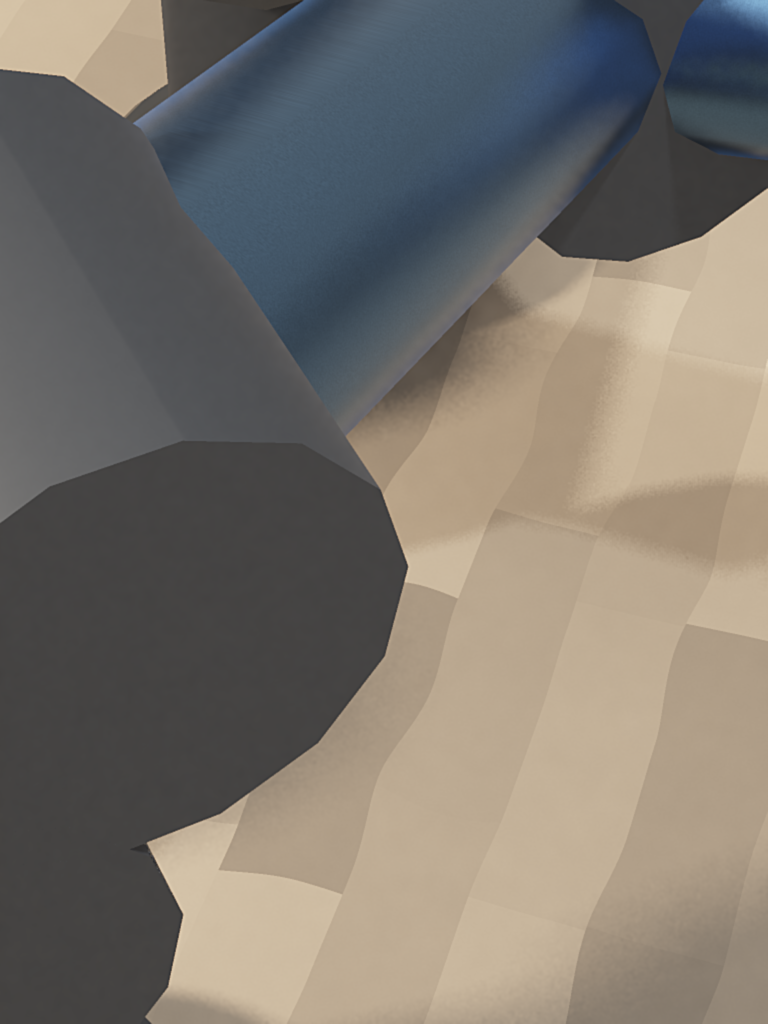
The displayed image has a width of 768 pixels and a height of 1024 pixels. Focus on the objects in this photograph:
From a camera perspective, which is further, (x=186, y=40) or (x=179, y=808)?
(x=186, y=40)

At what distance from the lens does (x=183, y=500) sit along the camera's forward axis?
1.404 ft

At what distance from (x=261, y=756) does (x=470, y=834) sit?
0.274 m

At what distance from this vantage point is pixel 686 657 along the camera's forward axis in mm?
795

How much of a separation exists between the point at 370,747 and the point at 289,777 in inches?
1.02

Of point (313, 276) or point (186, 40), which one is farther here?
point (186, 40)

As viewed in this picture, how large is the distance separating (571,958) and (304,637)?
281 millimetres

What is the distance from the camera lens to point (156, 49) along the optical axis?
3.300ft

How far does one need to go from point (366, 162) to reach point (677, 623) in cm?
30.7

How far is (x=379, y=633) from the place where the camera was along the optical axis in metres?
0.475

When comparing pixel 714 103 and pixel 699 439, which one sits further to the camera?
pixel 699 439

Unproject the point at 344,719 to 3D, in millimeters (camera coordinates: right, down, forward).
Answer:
(-12, 62, 779)

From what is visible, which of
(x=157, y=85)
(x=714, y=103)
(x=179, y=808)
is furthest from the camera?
(x=157, y=85)

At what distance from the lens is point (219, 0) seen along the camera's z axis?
78.6 centimetres

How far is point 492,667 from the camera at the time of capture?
0.793 m

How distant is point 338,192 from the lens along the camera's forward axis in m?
0.520

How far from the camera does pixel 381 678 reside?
2.592 ft

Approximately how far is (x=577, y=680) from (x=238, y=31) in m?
0.227

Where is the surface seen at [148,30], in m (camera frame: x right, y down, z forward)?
(-0.091, -0.186, 1.014)

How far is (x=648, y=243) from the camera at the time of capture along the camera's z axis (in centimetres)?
70.0

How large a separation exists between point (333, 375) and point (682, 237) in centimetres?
22.0

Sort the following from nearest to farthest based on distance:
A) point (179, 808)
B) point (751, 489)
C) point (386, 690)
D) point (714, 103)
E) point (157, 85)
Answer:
1. point (179, 808)
2. point (714, 103)
3. point (386, 690)
4. point (751, 489)
5. point (157, 85)

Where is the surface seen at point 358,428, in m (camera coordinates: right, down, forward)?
(-0.008, -0.028, 0.863)
